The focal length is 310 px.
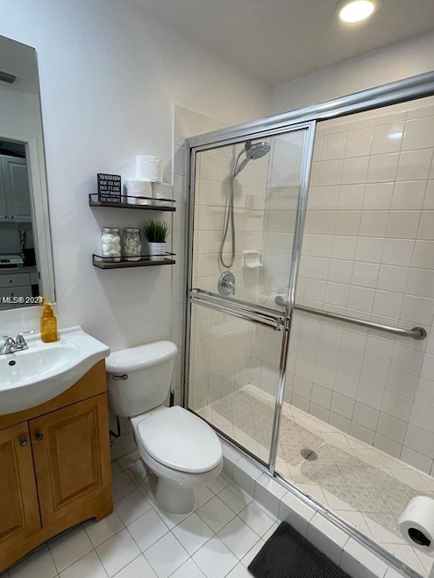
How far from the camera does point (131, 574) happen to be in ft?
3.96

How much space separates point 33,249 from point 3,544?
1.15m

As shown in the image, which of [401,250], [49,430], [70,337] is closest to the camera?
[49,430]

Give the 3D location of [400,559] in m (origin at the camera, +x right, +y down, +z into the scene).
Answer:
(0.75, 1.11, 1.23)

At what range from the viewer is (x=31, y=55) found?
1209mm

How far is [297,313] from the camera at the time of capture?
89.5 inches

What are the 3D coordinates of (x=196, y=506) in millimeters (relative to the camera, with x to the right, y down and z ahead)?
(-105, 1121, 1527)

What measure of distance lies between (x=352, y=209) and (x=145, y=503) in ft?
6.73

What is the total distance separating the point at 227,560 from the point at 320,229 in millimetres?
1898

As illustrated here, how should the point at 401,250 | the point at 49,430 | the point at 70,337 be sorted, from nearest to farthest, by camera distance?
the point at 49,430, the point at 70,337, the point at 401,250

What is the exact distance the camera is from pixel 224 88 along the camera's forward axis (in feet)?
6.13

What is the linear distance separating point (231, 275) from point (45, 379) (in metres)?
1.19

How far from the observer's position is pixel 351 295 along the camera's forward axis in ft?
6.57

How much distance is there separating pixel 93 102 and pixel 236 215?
0.94 m

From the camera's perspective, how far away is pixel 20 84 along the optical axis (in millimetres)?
1203

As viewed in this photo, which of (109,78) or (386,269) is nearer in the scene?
(109,78)

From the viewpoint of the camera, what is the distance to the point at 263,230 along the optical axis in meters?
1.86

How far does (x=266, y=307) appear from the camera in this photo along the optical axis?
5.37 feet

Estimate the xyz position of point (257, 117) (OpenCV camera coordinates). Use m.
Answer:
(0.26, -1.13, 2.10)

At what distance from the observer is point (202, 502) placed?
1.56 meters

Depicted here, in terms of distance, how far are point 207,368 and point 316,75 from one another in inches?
77.6

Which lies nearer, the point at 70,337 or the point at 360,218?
the point at 70,337
